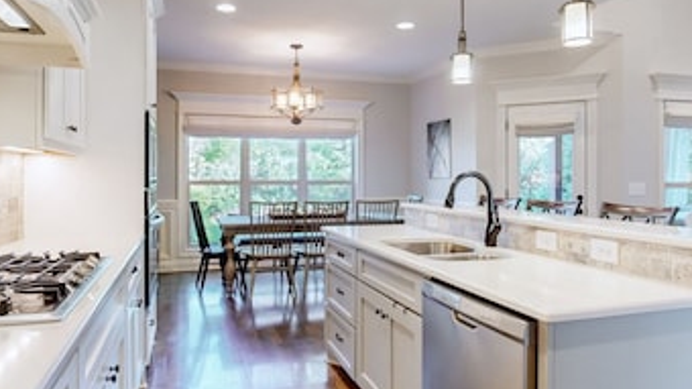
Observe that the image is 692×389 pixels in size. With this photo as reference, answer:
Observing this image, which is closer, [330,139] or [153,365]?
[153,365]

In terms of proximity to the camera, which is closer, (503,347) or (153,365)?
(503,347)

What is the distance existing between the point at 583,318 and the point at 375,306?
120 centimetres

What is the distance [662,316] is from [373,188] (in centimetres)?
564

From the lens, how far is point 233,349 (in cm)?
358

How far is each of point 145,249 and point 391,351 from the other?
1.43m

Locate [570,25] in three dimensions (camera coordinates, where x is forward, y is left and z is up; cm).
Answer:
(228, -100, 76)

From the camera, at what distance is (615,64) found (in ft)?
16.3

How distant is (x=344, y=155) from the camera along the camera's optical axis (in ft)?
23.3

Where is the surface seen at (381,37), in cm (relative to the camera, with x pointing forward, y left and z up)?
(500, -35, 155)

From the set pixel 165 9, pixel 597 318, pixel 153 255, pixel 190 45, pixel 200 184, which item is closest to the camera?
pixel 597 318

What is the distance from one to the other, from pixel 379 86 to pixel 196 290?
369cm

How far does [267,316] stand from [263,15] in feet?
8.35

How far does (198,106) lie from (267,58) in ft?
3.73

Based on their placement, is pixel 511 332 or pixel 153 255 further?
pixel 153 255

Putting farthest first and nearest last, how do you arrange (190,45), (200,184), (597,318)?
(200,184) > (190,45) > (597,318)

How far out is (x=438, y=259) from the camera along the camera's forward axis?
2.18m

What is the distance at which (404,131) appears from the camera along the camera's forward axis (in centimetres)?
724

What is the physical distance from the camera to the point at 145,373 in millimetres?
3084

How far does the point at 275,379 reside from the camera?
3094 millimetres

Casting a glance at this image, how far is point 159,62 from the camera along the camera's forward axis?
607 cm

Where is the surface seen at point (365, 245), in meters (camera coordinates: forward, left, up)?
(2.57, -0.09, -0.25)

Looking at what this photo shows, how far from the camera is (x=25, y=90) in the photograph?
192 centimetres
